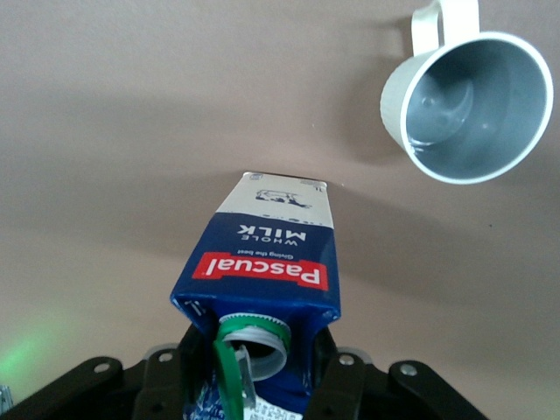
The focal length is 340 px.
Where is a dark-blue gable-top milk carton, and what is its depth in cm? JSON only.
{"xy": [257, 284], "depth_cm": 13.2}
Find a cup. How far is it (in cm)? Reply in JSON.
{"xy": [467, 102], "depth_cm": 26.7}
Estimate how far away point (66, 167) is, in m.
0.336
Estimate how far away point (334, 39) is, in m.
0.267
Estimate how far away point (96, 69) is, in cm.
29.6
